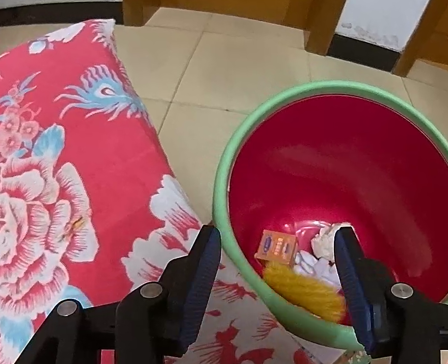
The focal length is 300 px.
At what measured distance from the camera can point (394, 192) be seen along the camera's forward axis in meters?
0.330

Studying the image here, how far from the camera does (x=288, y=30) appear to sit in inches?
52.14

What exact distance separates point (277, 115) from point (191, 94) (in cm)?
81.0

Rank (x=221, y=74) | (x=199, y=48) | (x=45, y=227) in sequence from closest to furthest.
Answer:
(x=45, y=227) → (x=221, y=74) → (x=199, y=48)

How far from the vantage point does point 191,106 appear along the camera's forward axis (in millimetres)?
999

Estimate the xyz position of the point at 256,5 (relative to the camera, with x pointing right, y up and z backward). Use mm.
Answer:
(129, 861, -1268)

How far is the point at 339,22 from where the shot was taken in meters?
1.073

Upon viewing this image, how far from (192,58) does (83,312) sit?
1195 millimetres

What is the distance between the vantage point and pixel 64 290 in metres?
0.145

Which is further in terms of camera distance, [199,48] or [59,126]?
[199,48]

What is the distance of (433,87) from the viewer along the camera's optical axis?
122.2cm

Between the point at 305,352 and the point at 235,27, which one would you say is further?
the point at 235,27

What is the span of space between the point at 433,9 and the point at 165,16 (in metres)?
1.270

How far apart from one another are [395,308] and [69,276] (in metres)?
0.161

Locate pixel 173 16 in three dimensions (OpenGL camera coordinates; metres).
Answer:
(-0.282, 0.801, -1.306)

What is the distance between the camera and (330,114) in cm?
29.6

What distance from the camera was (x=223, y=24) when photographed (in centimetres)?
130.0

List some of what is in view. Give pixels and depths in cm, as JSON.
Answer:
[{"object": "small orange box", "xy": [276, 245], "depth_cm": 40.5}]
